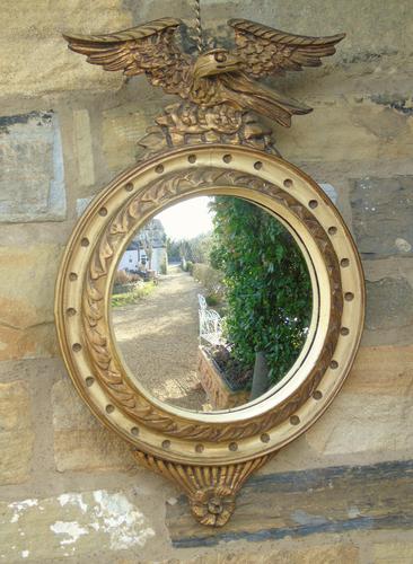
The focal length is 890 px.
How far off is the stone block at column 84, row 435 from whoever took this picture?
approx. 4.3 feet
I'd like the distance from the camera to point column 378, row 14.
approx. 4.5 feet
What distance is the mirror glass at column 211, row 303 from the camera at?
approx. 4.3 feet
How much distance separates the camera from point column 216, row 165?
approx. 4.2 feet
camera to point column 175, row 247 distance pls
approx. 4.2 feet
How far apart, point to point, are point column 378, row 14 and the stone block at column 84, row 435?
approx. 2.5 feet
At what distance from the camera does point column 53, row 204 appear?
approx. 4.2 feet
